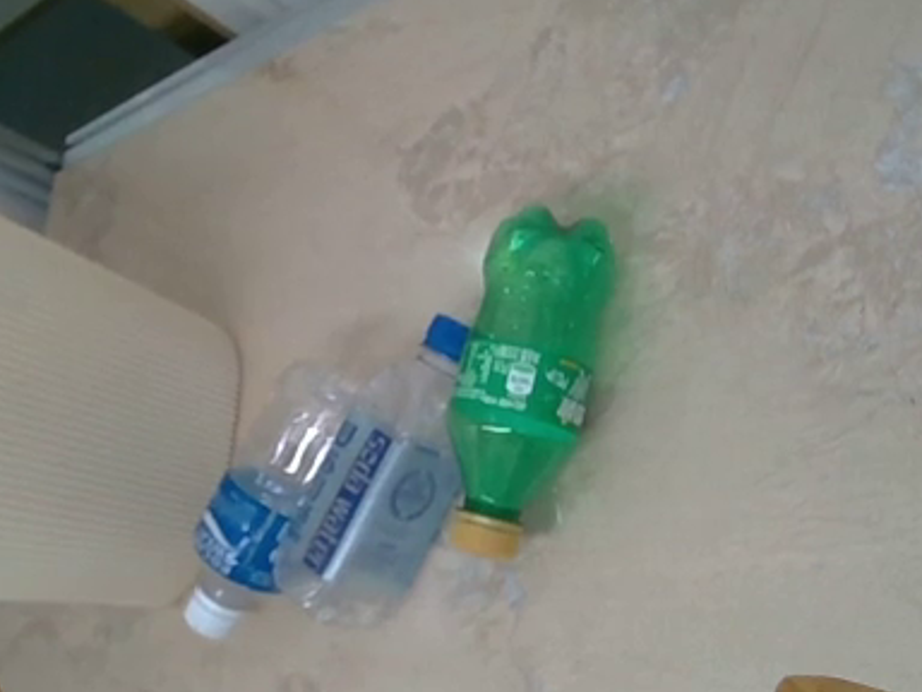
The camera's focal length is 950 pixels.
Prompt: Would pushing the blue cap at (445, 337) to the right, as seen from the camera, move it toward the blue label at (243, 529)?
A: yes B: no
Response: B

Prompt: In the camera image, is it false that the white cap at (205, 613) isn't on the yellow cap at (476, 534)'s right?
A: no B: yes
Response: A

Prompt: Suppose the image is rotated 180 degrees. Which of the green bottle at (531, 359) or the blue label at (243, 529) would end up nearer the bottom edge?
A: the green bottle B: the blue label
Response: A

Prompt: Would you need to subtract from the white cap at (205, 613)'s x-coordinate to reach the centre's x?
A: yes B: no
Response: B

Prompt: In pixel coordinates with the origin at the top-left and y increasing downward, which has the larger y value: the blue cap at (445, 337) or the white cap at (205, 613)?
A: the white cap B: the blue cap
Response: A

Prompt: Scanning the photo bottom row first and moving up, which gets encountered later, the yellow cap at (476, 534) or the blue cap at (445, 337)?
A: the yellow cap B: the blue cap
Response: B

